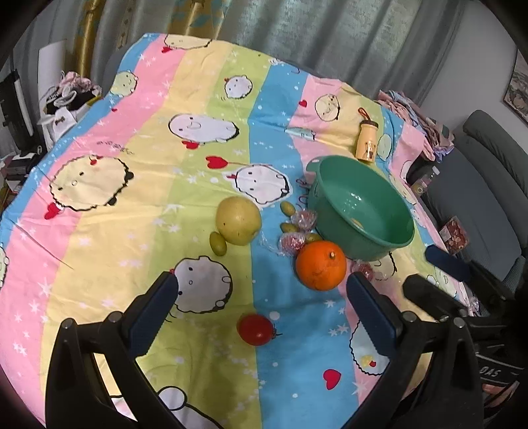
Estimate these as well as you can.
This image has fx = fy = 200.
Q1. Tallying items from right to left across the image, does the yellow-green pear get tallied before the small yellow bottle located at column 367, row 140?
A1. No.

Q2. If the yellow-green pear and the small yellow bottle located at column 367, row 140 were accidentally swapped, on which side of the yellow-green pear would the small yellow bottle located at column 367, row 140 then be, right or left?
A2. Left.

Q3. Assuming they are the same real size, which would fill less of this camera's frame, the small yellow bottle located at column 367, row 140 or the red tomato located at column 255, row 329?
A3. The small yellow bottle.

